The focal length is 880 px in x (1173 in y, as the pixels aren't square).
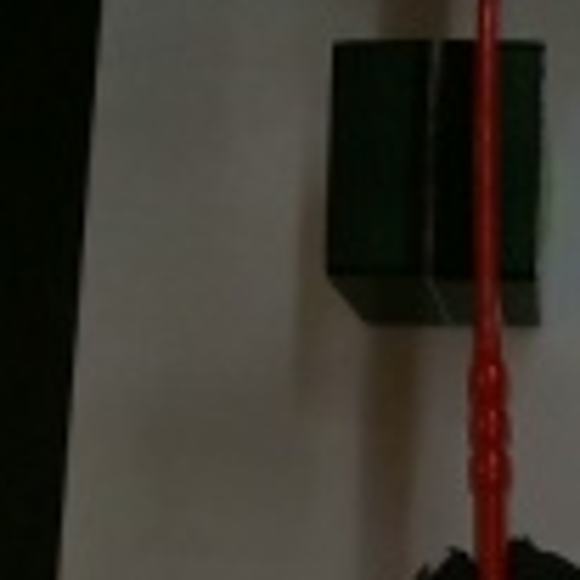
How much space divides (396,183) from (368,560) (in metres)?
0.058

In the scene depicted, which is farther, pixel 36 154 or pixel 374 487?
pixel 36 154

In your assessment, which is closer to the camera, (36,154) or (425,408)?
(425,408)

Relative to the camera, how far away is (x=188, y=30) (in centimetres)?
20.0

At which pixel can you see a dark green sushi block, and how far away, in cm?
(442, 188), 14.5 cm

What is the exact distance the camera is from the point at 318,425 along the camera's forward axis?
178 millimetres

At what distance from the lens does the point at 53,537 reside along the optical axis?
0.189 metres

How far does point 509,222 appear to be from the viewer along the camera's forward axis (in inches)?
5.67

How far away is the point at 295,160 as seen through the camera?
189mm

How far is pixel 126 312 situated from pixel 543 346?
0.283 feet

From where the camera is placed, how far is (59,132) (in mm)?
203

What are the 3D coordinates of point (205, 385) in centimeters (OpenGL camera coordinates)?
(-1.7, -1.5, -18.6)

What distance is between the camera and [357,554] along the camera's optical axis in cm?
17.2

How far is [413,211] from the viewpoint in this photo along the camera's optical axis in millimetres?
145

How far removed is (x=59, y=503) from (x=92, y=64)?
0.229ft

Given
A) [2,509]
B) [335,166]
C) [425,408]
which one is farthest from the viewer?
[2,509]

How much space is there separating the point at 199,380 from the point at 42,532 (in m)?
0.040

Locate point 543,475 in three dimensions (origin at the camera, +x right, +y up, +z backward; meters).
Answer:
(0.049, -0.026, -0.164)
